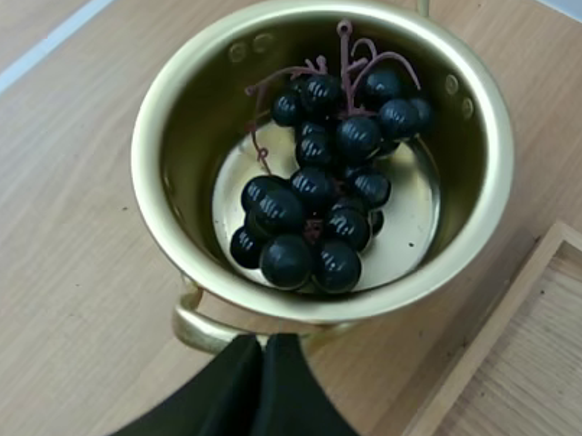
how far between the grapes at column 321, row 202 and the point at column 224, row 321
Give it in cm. Approximately 8.5 cm.
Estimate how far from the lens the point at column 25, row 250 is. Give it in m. The camera is 0.311 m from the point at column 25, row 250.
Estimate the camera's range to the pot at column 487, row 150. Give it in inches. 9.3 in, roughly.
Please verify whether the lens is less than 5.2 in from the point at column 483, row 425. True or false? false
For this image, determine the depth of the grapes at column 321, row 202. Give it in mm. Roughly 247 mm from the viewpoint.
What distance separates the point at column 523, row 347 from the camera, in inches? About 10.2 in.
